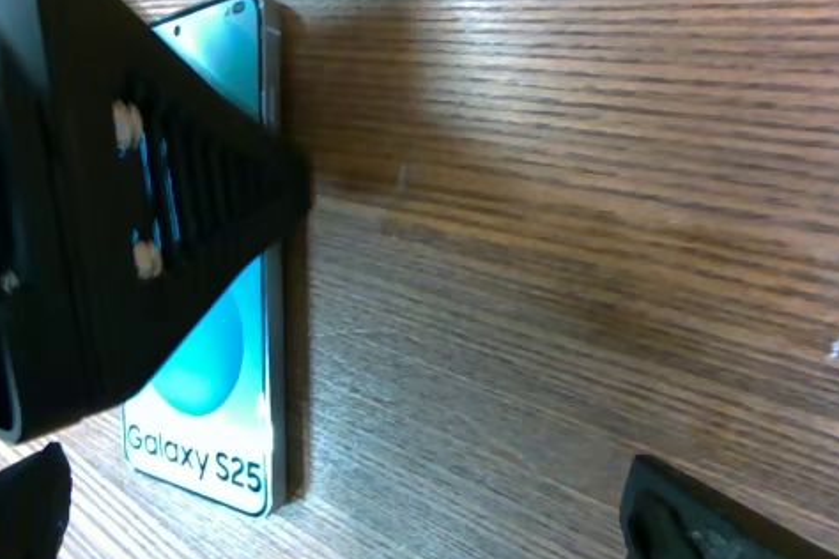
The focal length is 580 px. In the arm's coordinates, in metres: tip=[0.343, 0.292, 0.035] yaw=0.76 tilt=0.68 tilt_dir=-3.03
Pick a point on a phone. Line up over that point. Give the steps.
Phone: pixel (204, 425)
Spot straight below the gripper: (457, 414)
Error right in the picture ≈ -0.077 m
Error up in the picture ≈ -0.014 m
Picture right, in the arm's axes = (cos(yaw), sin(yaw)) = (cos(0.76), sin(0.76)) = (0.725, 0.689)
Picture up, in the arm's axes = (-sin(yaw), cos(yaw)) = (-0.689, 0.725)
Move = error right * picture right + error up * picture up = -0.077 * (0.725, 0.689) + (-0.014) * (-0.689, 0.725) = (-0.046, -0.063) m
New position = tip + move = (0.343, 0.292) + (-0.046, -0.063) = (0.297, 0.229) m
Distance to move = sqrt((-0.046)^2 + (-0.063)^2) = 0.078 m
Lined up to begin with (within 0.02 m)? 0.078 >= 0.02, so no
